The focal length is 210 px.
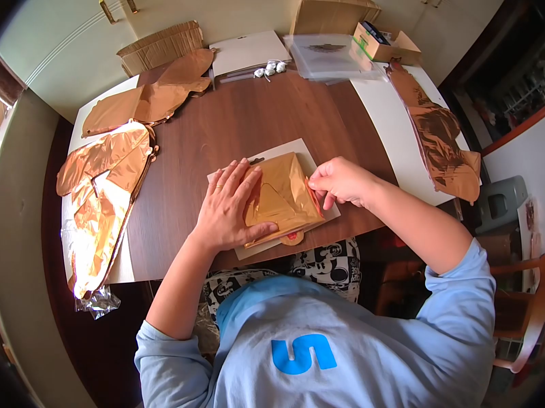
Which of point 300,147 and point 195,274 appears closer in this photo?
point 195,274

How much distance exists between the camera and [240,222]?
31.8 cm

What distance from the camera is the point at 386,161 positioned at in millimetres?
380

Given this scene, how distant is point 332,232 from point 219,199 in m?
0.197

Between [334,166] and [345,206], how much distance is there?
0.294 feet

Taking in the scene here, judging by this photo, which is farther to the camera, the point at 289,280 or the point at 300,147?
the point at 289,280

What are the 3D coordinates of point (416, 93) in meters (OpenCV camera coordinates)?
(0.393, -0.301, 0.412)

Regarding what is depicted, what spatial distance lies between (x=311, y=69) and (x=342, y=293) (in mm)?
548

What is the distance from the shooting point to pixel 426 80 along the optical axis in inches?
17.28

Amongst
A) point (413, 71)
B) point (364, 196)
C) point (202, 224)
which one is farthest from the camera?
point (413, 71)

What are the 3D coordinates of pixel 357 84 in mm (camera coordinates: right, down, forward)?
(206, -291, 420)

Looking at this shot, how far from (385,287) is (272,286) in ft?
1.616

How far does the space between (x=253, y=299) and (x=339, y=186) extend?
32.6cm

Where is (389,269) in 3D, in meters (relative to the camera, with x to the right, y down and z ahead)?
(0.436, 0.247, 0.667)

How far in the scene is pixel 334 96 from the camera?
413 mm

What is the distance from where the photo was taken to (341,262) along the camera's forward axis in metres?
0.470

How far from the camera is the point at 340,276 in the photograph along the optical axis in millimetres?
463

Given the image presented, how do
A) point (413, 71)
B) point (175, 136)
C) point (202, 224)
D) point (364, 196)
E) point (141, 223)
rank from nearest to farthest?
point (364, 196), point (202, 224), point (141, 223), point (175, 136), point (413, 71)

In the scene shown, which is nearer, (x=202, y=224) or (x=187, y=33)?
(x=202, y=224)

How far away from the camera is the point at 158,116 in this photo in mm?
398

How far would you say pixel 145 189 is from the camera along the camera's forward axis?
1.206ft

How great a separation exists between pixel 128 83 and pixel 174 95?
0.783 ft

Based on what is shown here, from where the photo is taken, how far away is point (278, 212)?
1.128 ft
